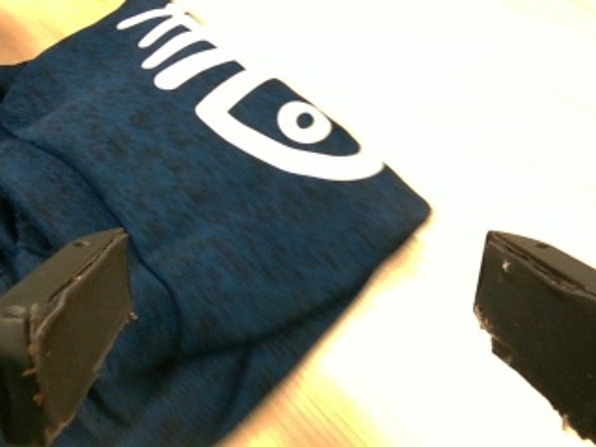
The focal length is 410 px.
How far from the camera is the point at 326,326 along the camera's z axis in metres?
0.163

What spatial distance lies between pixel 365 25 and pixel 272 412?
241 millimetres

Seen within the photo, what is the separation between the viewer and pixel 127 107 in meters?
0.186

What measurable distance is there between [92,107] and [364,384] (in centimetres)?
17.2

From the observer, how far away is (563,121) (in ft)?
0.753

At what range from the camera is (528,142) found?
0.222m

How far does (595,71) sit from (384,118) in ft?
0.440

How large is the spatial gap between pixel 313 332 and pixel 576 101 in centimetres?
20.2

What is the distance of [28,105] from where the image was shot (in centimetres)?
19.6

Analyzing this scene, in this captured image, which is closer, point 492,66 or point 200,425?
point 200,425

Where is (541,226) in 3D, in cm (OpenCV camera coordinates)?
(11.2, 0.1, 19.5)

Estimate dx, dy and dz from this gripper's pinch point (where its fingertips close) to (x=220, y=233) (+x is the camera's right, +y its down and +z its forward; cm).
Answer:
(-3.1, -0.2, 4.7)

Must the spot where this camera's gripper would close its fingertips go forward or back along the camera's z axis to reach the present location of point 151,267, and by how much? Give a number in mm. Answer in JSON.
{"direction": "forward", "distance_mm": 35}

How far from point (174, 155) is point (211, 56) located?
0.216ft

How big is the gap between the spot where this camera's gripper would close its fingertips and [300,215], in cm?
5.9

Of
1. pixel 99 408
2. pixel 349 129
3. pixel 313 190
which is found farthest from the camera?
pixel 349 129

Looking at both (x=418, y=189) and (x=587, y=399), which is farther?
(x=418, y=189)

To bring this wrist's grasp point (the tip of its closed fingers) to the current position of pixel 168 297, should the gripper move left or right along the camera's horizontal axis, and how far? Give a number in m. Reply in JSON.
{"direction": "left", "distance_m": 0.047}

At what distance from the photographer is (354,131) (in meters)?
0.221

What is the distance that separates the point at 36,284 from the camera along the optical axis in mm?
66

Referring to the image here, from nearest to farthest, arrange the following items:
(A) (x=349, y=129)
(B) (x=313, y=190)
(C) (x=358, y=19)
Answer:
(B) (x=313, y=190)
(A) (x=349, y=129)
(C) (x=358, y=19)

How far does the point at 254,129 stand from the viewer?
186 mm

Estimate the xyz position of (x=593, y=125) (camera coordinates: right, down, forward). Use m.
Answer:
(0.158, -0.053, 0.229)

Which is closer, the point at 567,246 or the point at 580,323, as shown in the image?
the point at 580,323

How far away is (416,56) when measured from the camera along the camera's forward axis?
0.255 metres

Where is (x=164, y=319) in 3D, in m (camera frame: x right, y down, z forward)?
(-0.048, 0.034, 0.141)

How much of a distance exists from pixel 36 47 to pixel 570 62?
33.6 centimetres
